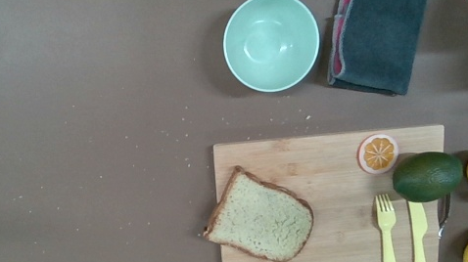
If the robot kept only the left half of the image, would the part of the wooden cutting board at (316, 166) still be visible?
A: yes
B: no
B

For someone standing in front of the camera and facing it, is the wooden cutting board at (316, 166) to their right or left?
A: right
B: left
B

